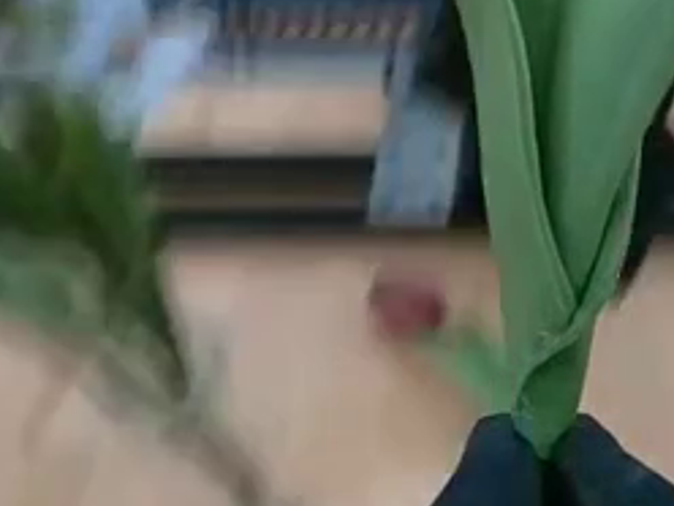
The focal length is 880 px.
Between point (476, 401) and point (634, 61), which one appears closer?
point (634, 61)

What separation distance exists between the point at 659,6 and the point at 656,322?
0.40 meters

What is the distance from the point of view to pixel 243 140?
2.112 feet

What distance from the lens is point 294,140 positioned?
2.084ft

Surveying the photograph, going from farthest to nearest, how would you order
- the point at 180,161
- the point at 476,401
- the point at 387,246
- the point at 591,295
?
1. the point at 180,161
2. the point at 387,246
3. the point at 476,401
4. the point at 591,295

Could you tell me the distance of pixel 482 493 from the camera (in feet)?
0.26

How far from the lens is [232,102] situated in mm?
689

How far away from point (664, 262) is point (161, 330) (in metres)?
0.34

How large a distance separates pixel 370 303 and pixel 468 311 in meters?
0.06

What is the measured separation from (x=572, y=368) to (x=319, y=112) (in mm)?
579

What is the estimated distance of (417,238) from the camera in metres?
0.55

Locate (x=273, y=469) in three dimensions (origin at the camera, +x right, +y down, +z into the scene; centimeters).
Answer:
(-3.1, 10.7, 43.6)

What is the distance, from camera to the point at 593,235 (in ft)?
0.34

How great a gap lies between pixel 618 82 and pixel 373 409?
36.7 centimetres

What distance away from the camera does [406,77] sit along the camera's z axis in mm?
663

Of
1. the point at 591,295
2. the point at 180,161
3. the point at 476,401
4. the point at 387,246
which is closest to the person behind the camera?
the point at 591,295

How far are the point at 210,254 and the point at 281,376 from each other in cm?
11.7

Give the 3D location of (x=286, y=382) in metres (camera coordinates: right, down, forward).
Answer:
(-0.026, 0.070, 0.478)

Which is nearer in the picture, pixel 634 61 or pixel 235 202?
pixel 634 61

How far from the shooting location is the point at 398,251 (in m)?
0.54

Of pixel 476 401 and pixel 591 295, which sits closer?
pixel 591 295

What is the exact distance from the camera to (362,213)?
55.5 centimetres

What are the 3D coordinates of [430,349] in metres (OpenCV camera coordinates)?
(0.052, 0.053, 0.474)
